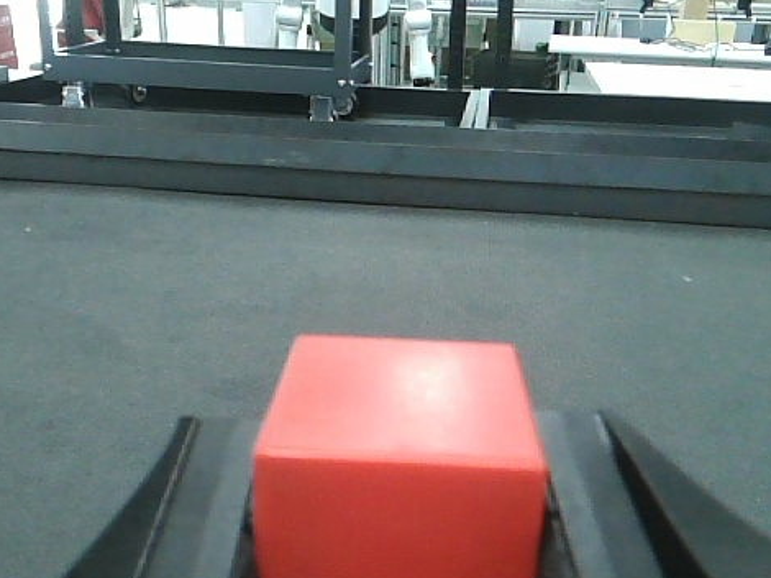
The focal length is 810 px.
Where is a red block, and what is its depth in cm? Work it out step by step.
Pixel: (399, 483)
Opposite edges: (255, 502), (543, 502)
Span in pixels = 543 - 255 = 288 px
Real span ≈ 3.1 cm
Depth = focal length × real span / span in pixels = 810 × 3.1 / 288 = 8.7 cm
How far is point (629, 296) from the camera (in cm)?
75.8
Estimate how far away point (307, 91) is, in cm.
161.2
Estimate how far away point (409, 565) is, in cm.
8.9
